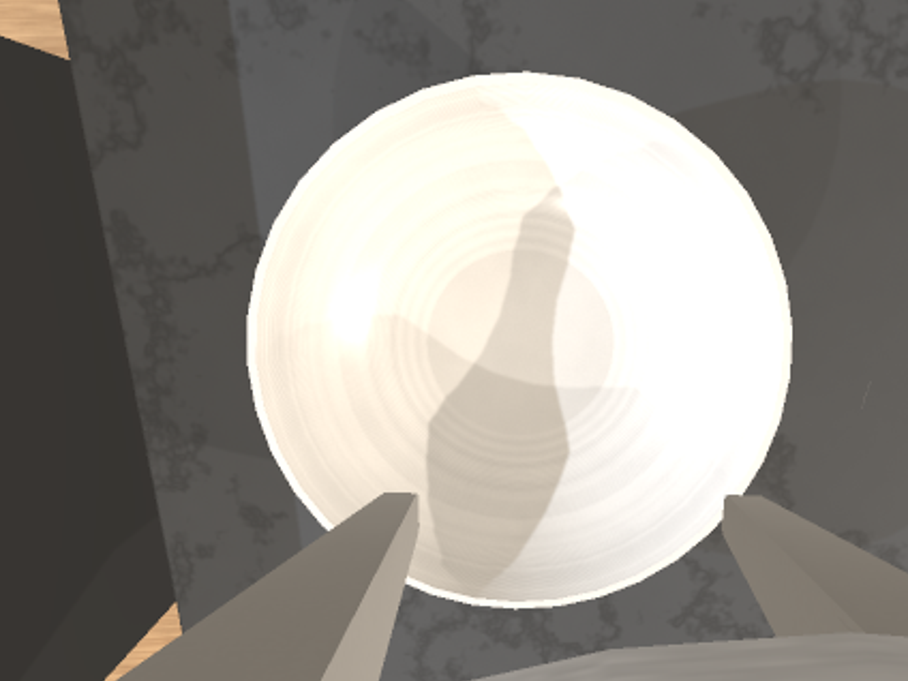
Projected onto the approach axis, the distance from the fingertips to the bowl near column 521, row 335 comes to 15 cm.
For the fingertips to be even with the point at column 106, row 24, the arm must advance 16 cm.
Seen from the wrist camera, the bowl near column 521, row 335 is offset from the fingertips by 1 cm left.
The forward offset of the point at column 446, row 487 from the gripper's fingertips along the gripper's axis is 14 cm.
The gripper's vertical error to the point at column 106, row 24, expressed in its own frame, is 12 cm up.
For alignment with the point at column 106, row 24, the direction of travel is left.
